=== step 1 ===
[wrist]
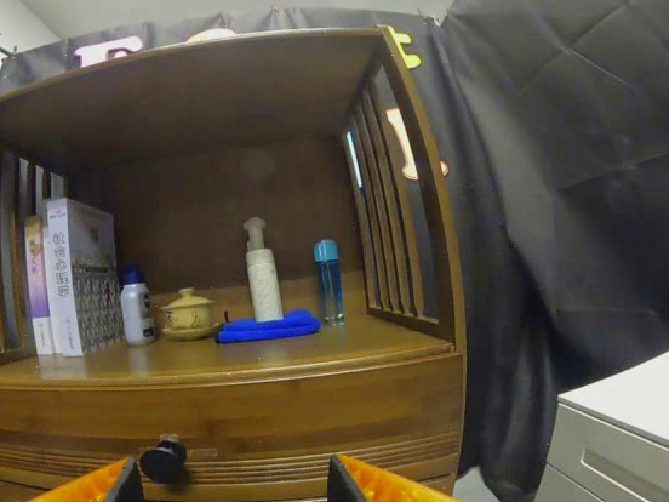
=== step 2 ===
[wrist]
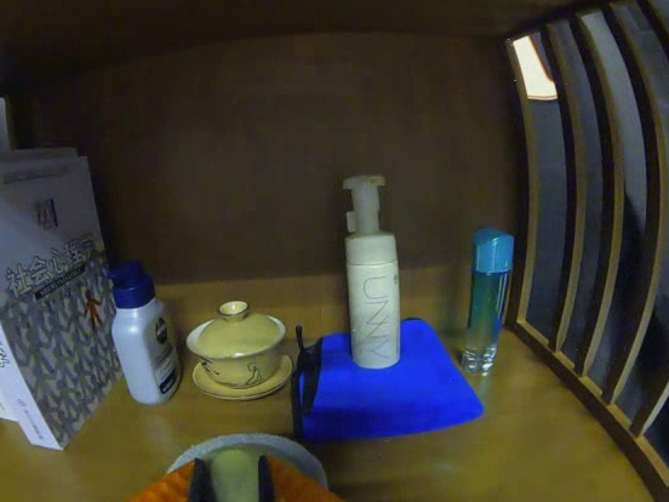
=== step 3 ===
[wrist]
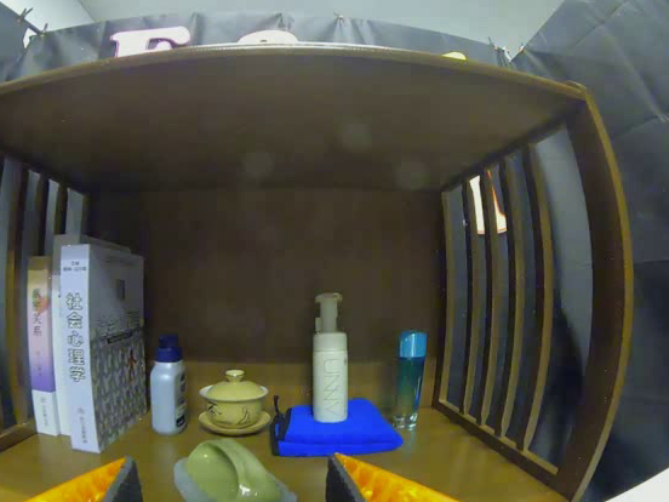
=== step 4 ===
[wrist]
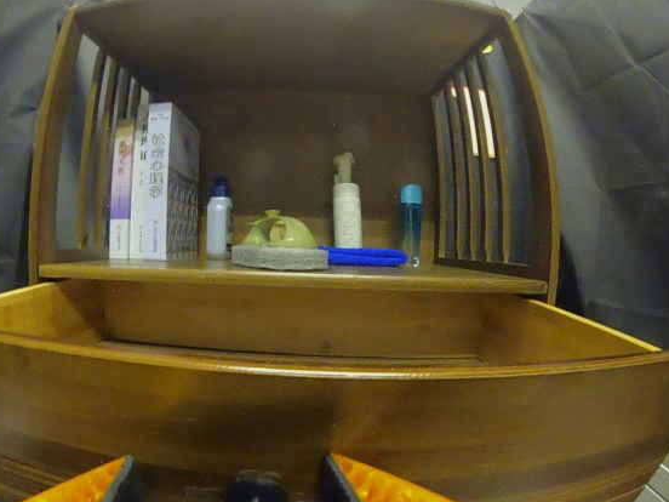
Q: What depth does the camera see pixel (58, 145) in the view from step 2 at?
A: 337 mm
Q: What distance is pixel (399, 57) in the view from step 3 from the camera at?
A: 250 mm
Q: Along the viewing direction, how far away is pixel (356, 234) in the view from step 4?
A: 625 mm
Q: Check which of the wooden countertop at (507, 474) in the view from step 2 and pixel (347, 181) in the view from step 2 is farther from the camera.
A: pixel (347, 181) in the view from step 2
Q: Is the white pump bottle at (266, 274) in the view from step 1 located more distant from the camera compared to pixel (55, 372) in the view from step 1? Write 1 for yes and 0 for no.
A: 1
